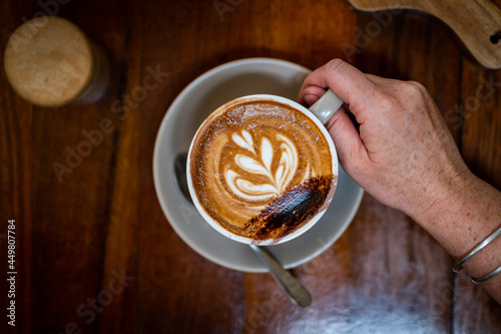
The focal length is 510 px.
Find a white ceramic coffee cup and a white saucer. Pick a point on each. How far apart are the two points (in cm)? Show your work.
White ceramic coffee cup: at (311, 113), depth ≈ 32.7 cm
White saucer: at (181, 138), depth ≈ 37.7 cm
Gap across the image ≈ 9.0 cm
Depth gap = 37.7 - 32.7 = 5.0 cm
Straight-line distance = sqrt(gap across the image^2 + depth gap^2) = sqrt(9.0^2 + 5.0^2) = 10.3 cm
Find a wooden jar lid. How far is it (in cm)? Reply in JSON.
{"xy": [49, 61], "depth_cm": 36.9}
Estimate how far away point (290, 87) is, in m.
0.373
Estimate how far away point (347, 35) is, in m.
0.391
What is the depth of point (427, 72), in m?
0.393
